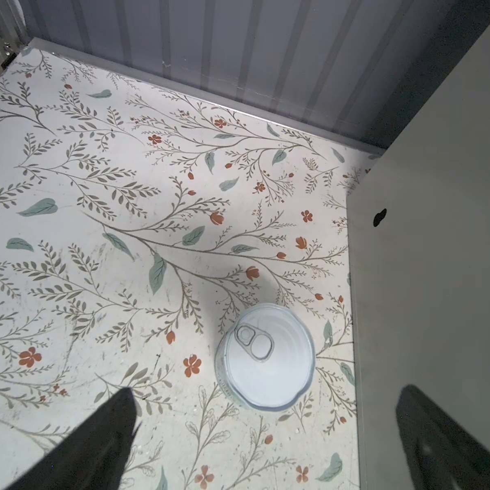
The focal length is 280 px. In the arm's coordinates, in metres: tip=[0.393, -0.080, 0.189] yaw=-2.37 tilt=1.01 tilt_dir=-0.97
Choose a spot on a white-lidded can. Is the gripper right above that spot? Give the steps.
White-lidded can: at (264, 358)
Where the gripper would land: (214, 411)
Error right in the image ≈ 0.030 m
Error up in the image ≈ 0.032 m
Image right, in the arm's axes = (cos(yaw), sin(yaw)) = (cos(-2.37), sin(-2.37)) = (-0.717, -0.697)
Image up, in the arm's axes = (-sin(yaw), cos(yaw)) = (0.697, -0.717)
Move = error right × image right + error up × image up = 0.030 × (-0.717, -0.697) + 0.032 × (0.697, -0.717) = (0.001, -0.044) m
New position = tip + move = (0.393, -0.080) + (0.001, -0.044) = (0.394, -0.124) m
Distance to move = √(0.001² + (-0.044)²) = 0.044 m
Lined up (within 0.02 m)? 0.044 ≥ 0.02, so no
